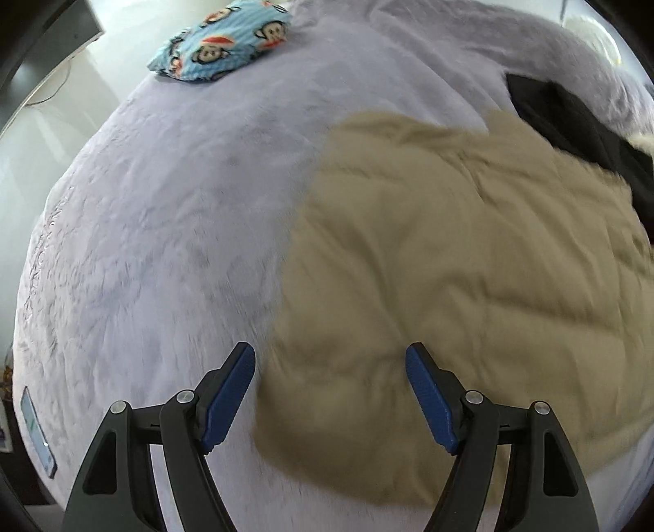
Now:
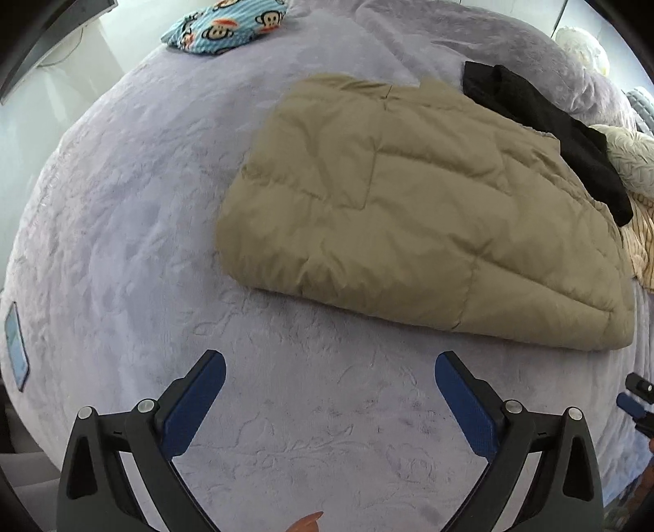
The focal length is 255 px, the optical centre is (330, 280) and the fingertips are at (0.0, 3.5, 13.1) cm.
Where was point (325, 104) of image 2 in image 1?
[395, 189]
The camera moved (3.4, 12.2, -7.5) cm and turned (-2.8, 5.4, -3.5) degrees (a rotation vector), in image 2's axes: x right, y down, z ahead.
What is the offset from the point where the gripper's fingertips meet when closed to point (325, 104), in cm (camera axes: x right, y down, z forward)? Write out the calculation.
Match in image 1: (395, 189)
Lens distortion: too large to triangulate
Depth ≈ 22.8 cm
Right of the camera ≈ -0.5 cm
Down from the camera ≈ -19.1 cm
From the fingertips = (right, down, depth) - fingertips = (-0.5, -19.1, 22.8) - (0.0, 3.5, 13.1) = (-0.5, -22.6, 9.7) cm
Between the fingers? no
